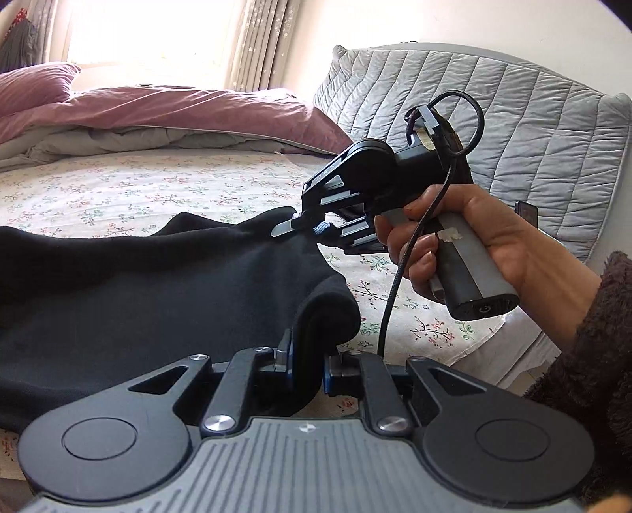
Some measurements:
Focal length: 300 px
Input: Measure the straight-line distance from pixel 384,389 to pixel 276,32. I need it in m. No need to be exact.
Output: roughly 2.89 m
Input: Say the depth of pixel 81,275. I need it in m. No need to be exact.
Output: roughly 0.21 m
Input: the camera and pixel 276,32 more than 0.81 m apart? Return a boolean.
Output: true
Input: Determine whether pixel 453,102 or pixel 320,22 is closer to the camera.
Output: pixel 453,102
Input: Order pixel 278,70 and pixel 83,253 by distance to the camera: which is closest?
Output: pixel 83,253
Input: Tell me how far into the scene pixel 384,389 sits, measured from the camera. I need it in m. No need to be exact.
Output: roughly 0.07 m
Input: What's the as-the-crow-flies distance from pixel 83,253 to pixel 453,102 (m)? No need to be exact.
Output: roughly 1.22 m
